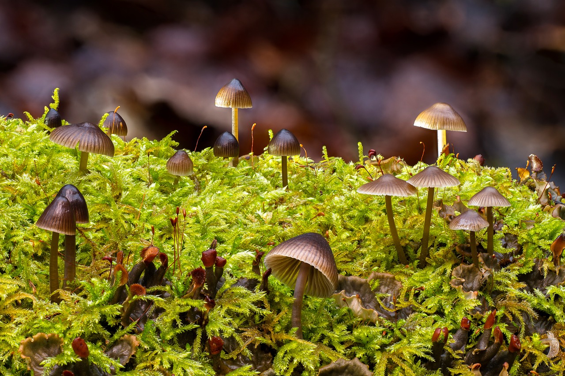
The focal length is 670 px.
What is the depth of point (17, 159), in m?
0.211
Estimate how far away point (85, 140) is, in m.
0.187
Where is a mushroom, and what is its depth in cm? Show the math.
Pixel: (303, 269)
Opposite edges: (301, 339), (302, 233)
Span in the image = sqrt((302 - 301)**2 + (339 - 233)**2) = 106 px
True span ~ 2.4 cm
Distance from the camera = focal length * true span / span in the image = 670 * 2.4 / 106 = 15.2 cm
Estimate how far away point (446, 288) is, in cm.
18.0
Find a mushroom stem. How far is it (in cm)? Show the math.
Pixel: (427, 227)
Opposite edges: (421, 267), (431, 187)
Span in the image = sqrt((431 - 421)**2 + (267 - 187)**2) = 81 px
True span ~ 2.3 cm
Distance from the camera = focal length * true span / span in the image = 670 * 2.3 / 81 = 19.0 cm
